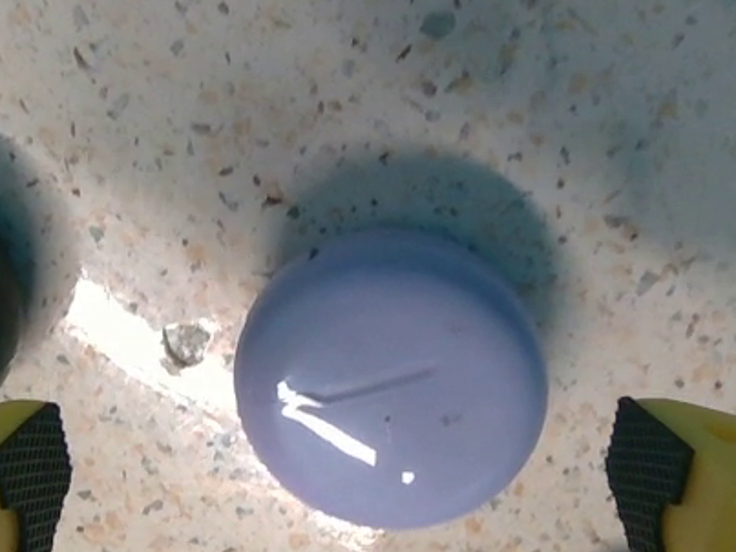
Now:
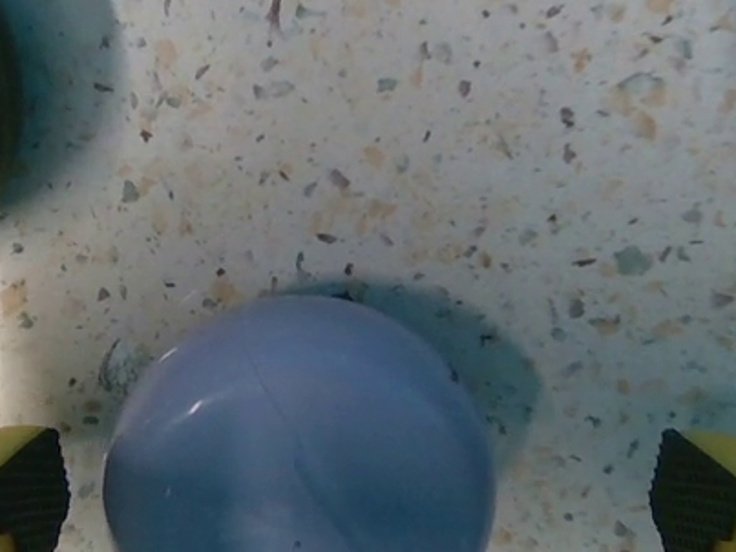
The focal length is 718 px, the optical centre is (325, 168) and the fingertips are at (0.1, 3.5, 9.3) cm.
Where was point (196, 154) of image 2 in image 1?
[110, 181]
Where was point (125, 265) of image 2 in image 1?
[130, 279]
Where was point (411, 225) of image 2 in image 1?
[269, 121]
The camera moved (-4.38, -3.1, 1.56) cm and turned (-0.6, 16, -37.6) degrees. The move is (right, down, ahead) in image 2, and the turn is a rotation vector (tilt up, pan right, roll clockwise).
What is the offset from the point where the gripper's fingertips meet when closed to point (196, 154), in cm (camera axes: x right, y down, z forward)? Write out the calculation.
Same point in image 1: (110, 181)
Lens distortion: small
Corrected for the turn = (110, 181) rotated by (0.6, -16, 37.6) degrees = (-73, -46)
Parallax in x = -73 - 196 = -269 px
Pixels from centre = -73 - 325 = -398 px
Depth = (focal length × move right - pixels from centre × move ahead) / parallax = (718 × (-4.38) - (-398) × 1.56) / (-269) = (-3144.84 - (-620.88)) / (-269) = -2523.96 / (-269) = 9.4 cm
Right of the camera = (x - centre x) × depth / focal length = (196 - 325) × 9.4 / 718 = -1.7 cm
Down from the camera = (y - centre y) × depth / focal length = (154 - 168) × 9.4 / 718 = -0.2 cm
From the fingertips = (right, down, depth) - fingertips = (-1.7, -0.2, 9.4) - (0.1, 3.5, 9.3) = (-1.8, -3.7, 0.1) cm
Would closing now pinch that exact spot? no
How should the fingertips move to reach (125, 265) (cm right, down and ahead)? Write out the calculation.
Same point in image 1: (130, 279)
Lens distortion: small
Corrected for the turn = (130, 279) rotated by (0.6, -16, 37.6) degrees = (-125, 56)
Parallax in x = -125 - 125 = -250 px
Pixels from centre = -125 - 325 = -450 px
Depth = (focal length × move right - pixels from centre × move ahead) / parallax = (718 × (-4.38) - (-450) × 1.56) / (-250) = (-3144.84 - (-702)) / (-250) = -2442.84 / (-250) = 9.8 cm
Right of the camera = (x - centre x) × depth / focal length = (125 - 325) × 9.8 / 718 = -2.7 cm
Down from the camera = (y - centre y) × depth / focal length = (265 - 168) × 9.8 / 718 = 1.3 cm
From the fingertips = (right, down, depth) - fingertips = (-2.7, 1.3, 9.8) - (0.1, 3.5, 9.3) = (-2.8, -2.2, 0.5) cm
Would closing now pinch that exact spot? maybe
